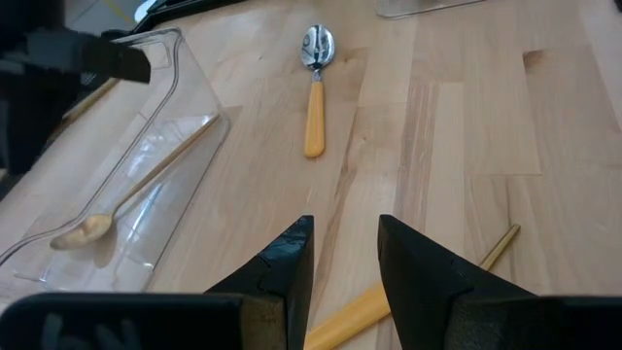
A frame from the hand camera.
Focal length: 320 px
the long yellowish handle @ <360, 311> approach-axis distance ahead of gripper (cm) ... 5.6
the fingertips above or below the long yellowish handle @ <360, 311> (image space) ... above
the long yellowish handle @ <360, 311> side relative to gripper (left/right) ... right
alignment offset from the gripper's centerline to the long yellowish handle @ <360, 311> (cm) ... 1.8 right, 8.6 down
